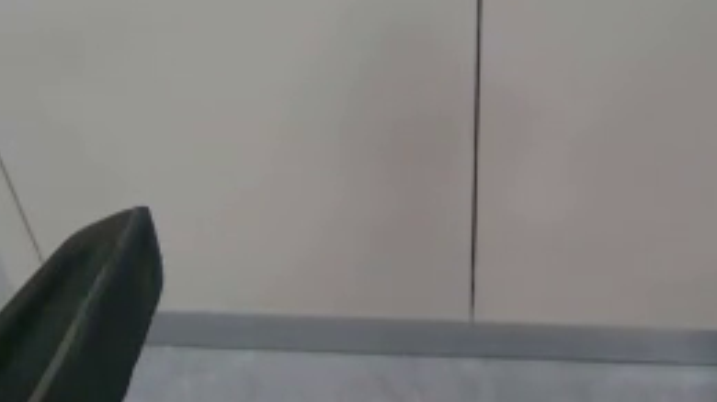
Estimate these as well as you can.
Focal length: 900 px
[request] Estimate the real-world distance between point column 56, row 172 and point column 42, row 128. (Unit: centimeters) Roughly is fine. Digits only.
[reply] 5
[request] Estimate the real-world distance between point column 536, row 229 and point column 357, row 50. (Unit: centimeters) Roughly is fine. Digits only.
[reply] 23
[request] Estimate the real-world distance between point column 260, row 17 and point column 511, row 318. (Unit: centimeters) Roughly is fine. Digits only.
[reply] 38
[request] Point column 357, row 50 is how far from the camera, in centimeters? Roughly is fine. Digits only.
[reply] 70
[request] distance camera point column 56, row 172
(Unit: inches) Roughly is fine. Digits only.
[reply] 32
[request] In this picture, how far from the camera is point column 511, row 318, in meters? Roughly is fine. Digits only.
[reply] 0.87
